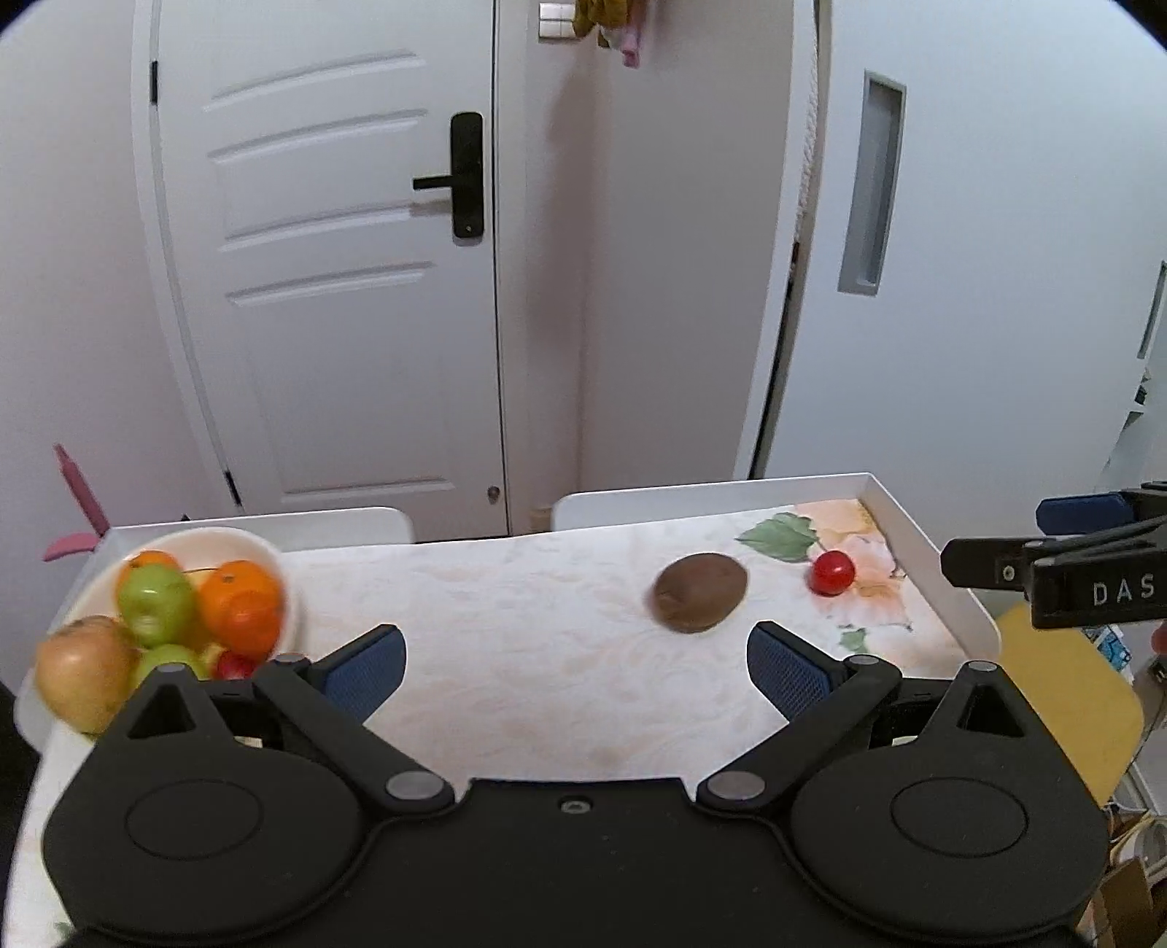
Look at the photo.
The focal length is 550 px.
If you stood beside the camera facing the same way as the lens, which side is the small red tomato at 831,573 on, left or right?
right
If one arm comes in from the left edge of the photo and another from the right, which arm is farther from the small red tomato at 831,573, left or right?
left
